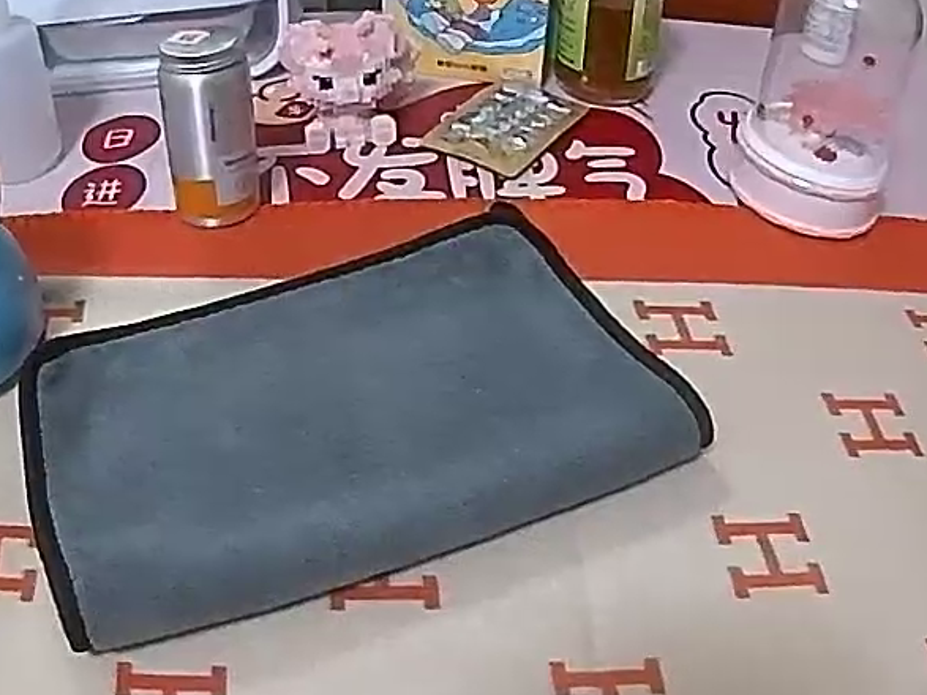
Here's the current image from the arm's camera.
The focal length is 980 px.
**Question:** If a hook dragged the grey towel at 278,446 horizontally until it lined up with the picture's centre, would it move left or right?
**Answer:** Right.

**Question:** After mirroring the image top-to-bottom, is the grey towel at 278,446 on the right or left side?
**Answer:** Left.

